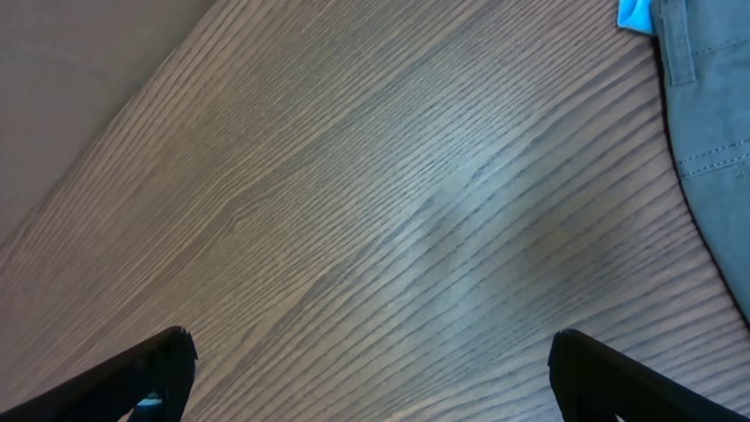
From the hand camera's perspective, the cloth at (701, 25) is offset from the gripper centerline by 8 centimeters up.
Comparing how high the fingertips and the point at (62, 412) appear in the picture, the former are higher.
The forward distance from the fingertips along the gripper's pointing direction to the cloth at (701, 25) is 16 centimeters.
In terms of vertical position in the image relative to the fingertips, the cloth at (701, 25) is further up.
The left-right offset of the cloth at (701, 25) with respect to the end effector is 18 centimeters to the right.
